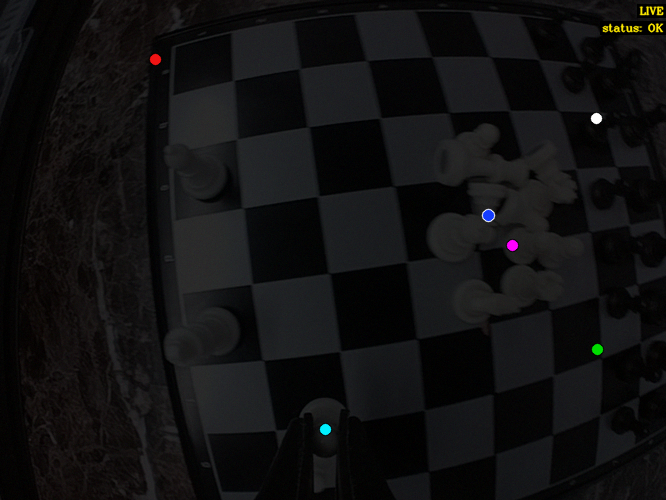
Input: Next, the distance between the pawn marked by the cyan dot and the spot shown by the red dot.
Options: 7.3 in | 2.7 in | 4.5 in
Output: 7.3 in
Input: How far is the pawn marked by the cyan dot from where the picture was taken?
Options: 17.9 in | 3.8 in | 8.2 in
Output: 3.8 in
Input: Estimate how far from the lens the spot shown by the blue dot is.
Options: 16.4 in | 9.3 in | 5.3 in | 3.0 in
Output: 5.3 in
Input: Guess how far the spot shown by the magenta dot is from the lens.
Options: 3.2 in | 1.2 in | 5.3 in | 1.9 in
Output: 5.3 in
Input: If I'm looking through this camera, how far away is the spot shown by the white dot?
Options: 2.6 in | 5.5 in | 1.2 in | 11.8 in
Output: 5.5 in
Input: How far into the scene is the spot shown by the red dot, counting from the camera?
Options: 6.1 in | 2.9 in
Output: 6.1 in
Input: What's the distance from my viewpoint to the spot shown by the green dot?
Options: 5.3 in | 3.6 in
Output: 5.3 in
